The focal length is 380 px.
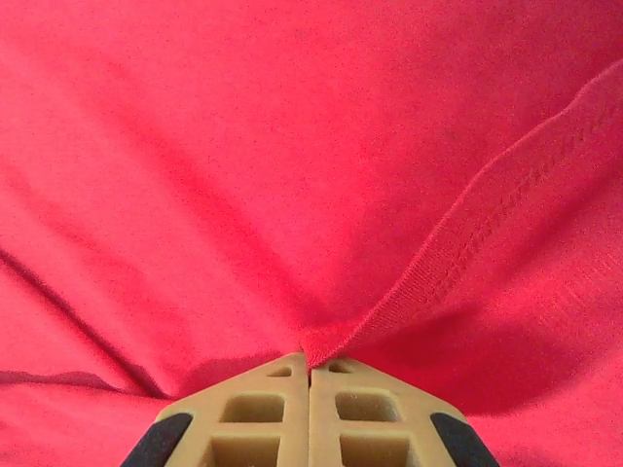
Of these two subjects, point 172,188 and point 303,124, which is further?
point 172,188

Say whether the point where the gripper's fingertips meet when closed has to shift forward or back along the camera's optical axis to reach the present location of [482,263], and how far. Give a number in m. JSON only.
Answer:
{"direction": "forward", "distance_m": 0.029}

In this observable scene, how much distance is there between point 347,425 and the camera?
0.201 ft

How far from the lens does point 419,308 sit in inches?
4.97

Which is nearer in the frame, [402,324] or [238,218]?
[402,324]

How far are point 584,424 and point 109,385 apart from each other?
22.5 centimetres

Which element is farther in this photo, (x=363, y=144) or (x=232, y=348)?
(x=232, y=348)

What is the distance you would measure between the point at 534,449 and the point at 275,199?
0.131 m

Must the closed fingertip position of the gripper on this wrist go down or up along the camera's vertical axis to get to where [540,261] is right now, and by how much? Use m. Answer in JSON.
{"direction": "up", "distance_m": 0.024}

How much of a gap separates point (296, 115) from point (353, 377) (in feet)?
0.338

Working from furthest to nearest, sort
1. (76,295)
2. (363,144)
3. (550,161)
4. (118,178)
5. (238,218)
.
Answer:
1. (76,295)
2. (118,178)
3. (238,218)
4. (363,144)
5. (550,161)

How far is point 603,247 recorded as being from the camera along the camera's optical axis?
11.3cm

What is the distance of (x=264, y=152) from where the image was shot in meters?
0.156

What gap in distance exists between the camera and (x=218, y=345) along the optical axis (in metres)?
0.187

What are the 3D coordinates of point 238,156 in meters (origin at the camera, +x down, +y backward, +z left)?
(-0.032, -0.161, 0.030)

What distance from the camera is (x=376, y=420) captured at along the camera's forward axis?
0.074m

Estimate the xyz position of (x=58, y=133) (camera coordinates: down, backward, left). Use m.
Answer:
(-0.051, -0.200, 0.131)

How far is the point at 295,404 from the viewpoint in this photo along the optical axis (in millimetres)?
68

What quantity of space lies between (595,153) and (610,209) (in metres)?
0.017

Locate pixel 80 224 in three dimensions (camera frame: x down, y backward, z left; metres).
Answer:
(-0.004, -0.207, 0.124)

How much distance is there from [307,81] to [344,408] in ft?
0.376

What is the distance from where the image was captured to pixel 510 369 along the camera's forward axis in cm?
13.1

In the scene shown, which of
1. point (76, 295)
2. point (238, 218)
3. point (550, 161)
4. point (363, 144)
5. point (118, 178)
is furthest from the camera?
point (76, 295)

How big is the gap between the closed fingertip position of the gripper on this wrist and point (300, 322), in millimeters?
67

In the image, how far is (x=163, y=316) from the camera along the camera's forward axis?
7.67 inches

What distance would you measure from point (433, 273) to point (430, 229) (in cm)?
2.1

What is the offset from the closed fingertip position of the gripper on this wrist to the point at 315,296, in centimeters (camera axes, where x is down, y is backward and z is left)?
(-0.7, -6.5, -0.2)
